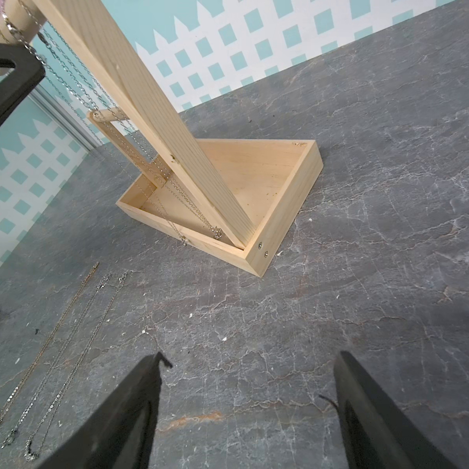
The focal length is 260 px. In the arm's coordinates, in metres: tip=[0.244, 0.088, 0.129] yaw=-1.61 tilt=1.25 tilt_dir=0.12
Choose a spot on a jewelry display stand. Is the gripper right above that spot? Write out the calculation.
Jewelry display stand: pixel (245, 183)
Going straight down, the gripper lands at: (330, 429)
Gap right in the image ≈ -0.060 m
Gap up in the image ≈ 0.267 m
Image right, in the arm's axes = (cos(yaw), sin(yaw)) = (cos(-1.61), sin(-1.61)) = (-0.039, -0.999)
Image up, in the arm's axes = (-sin(yaw), cos(yaw)) = (0.999, -0.039)
Move = gap right × image right + gap up × image up = -0.060 × (-0.039, -0.999) + 0.267 × (0.999, -0.039) = (0.269, 0.050) m
Target = tip + move = (0.244, 0.088) + (0.269, 0.050) = (0.513, 0.138) m
Distance to move = √(0.269² + 0.050²) = 0.274 m
Lined up (within 0.02 m)? 0.274 ≥ 0.02, so no
